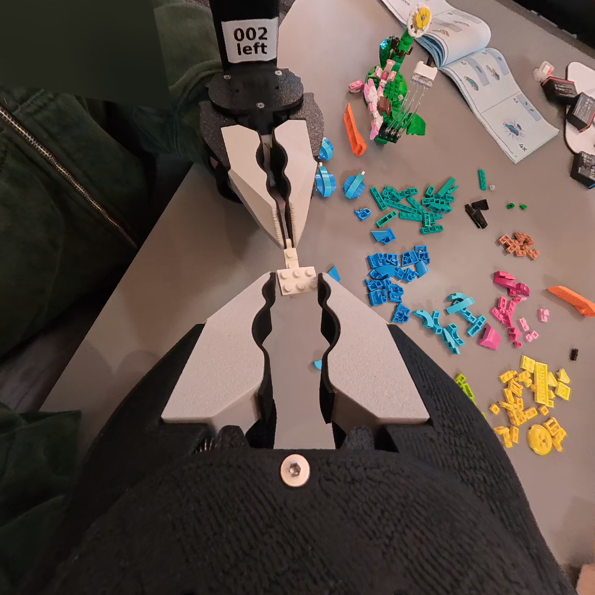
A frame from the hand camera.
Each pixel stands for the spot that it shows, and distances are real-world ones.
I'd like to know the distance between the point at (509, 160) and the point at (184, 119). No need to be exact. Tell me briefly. Close to 46 cm.
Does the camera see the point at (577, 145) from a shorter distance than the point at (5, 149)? nope
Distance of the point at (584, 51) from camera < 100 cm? yep
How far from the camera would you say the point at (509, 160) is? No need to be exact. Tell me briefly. The depth is 39 cm.
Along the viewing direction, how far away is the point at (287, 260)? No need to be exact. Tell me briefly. Close to 16 cm.
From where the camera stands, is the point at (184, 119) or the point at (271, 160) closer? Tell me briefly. The point at (271, 160) is the nearer one.
